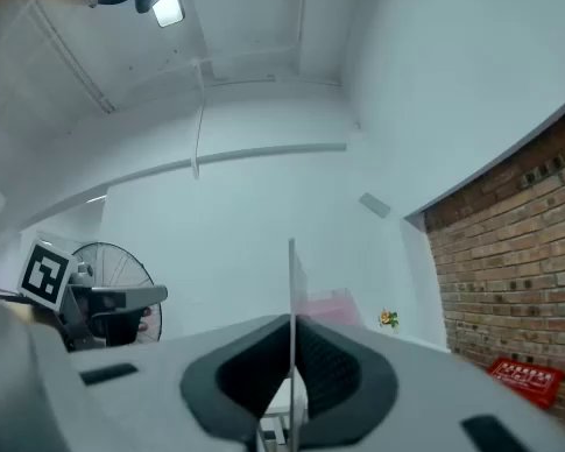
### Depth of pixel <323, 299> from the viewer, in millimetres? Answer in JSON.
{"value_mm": 968}

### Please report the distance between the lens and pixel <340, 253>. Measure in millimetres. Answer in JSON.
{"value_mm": 1099}

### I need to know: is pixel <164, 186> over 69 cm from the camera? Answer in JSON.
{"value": true}

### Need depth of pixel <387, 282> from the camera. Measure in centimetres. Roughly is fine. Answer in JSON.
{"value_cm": 103}

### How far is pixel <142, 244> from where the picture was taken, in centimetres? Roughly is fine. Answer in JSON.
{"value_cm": 116}

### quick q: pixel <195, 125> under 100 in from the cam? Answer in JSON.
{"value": true}

